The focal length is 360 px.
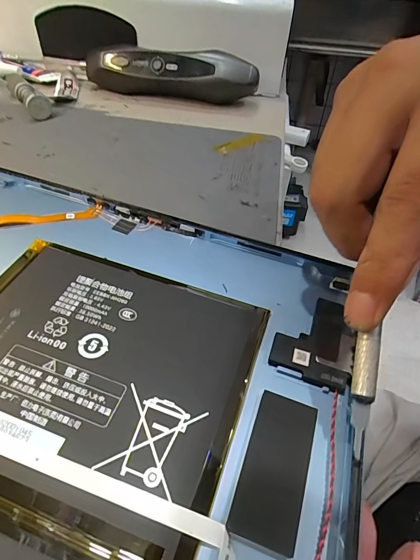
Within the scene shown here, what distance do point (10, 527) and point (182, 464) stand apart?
49 millimetres

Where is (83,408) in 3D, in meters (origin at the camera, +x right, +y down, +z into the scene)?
(-0.042, 0.043, 0.122)

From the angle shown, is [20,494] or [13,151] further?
[13,151]

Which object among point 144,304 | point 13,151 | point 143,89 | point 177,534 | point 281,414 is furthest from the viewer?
point 143,89

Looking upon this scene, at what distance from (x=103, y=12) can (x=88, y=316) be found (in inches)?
11.42

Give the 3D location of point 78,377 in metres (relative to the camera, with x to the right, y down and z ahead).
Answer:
(-0.047, 0.035, 0.129)

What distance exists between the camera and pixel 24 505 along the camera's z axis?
0.102 meters

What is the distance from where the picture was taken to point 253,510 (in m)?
0.107

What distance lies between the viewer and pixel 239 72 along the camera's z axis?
29.4cm

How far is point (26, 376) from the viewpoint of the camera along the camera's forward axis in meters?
0.128

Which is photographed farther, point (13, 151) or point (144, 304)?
point (13, 151)

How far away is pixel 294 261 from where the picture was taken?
0.585 ft

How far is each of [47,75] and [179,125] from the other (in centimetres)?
14.8

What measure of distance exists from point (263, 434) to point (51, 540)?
6.7 cm

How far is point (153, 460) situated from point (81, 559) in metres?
0.029

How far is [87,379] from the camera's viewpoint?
5.06 inches

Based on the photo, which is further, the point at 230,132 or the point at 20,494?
the point at 230,132

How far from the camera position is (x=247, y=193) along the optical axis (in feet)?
0.717

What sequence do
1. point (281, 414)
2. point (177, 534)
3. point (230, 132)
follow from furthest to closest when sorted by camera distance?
point (230, 132) > point (281, 414) > point (177, 534)

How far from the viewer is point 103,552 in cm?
9.6

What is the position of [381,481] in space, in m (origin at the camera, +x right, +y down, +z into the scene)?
(0.159, 0.187, 0.336)

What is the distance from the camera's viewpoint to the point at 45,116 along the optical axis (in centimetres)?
26.8

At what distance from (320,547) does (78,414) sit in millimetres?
83
